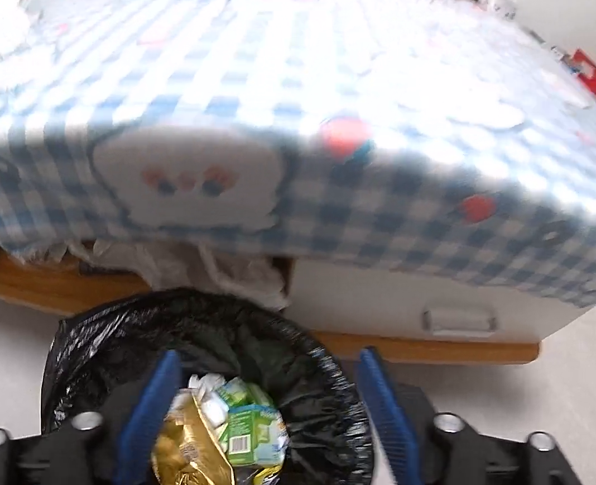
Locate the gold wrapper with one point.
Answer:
(194,469)

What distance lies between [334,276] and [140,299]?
0.581 feet

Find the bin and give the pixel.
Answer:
(336,379)

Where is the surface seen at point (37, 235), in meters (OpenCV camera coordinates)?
(-0.193, -0.009, 0.203)

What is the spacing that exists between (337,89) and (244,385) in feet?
1.233

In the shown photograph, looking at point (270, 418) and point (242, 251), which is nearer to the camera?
point (242, 251)

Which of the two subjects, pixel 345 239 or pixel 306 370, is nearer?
pixel 345 239

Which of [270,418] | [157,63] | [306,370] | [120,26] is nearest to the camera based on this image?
[157,63]

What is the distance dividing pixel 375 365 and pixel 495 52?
0.378 meters

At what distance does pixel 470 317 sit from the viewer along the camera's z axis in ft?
1.161

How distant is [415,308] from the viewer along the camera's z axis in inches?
13.62

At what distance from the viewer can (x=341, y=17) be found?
257 mm

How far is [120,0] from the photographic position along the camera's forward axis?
27.3 cm

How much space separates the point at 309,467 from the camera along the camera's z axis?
11.38 inches

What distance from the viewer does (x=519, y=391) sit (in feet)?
1.812

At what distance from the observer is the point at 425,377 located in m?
0.558

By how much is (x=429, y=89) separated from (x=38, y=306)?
515mm

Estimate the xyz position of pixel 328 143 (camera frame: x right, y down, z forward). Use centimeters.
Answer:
(1.4, -4.4, 14.8)

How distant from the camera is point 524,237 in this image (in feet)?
0.582
